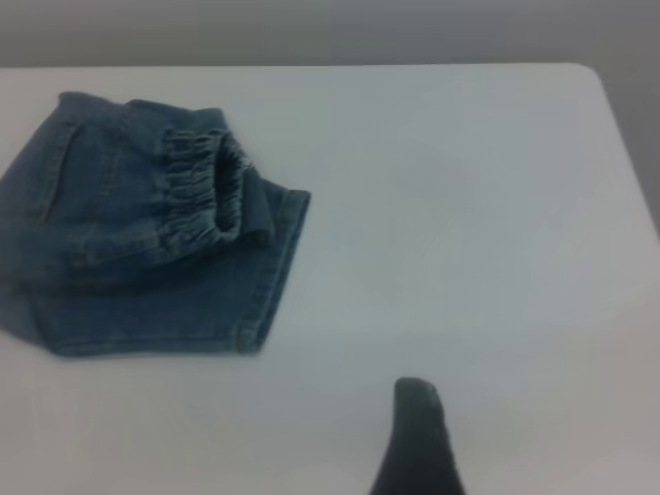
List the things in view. Denim garment, white table, dark gripper part
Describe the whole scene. A white table fills most of the view, with a gray area beyond its far edge. A loosely folded blue denim garment lies on the left side. A dark, blurry gripper part pokes in from the bottom.
Depth to the pants seen at (x=144, y=249), please. I need it in metres. I'd say 0.503 metres.
How far is the spot at (x=612, y=232) from where the picture was taken? I need it in metres. 0.580 metres or so.
Of the spot at (x=60, y=259) and the spot at (x=106, y=65), which has the smaller depth? It looks like the spot at (x=60, y=259) is nearer.
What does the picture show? A folded piece of blue denim clothing lies on a white table, with a dark gripper part at the bottom edge.
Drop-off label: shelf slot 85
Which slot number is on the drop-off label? Slot 85
